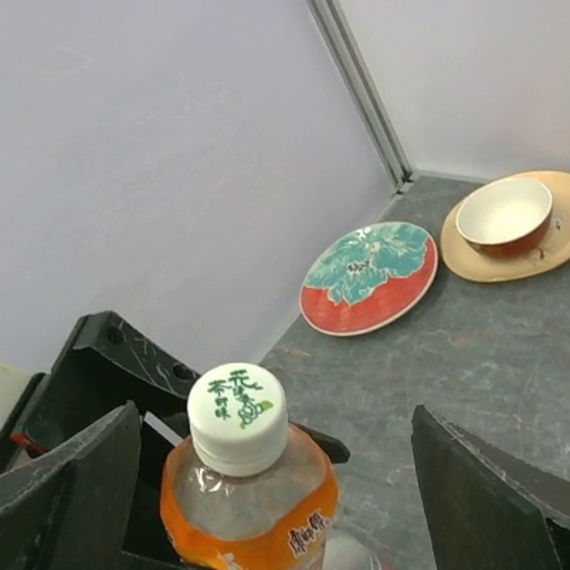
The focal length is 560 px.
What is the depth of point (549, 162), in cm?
76.4
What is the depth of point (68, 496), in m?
0.10
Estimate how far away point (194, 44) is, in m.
0.71
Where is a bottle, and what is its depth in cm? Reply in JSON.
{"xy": [250, 482], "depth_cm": 18.3}
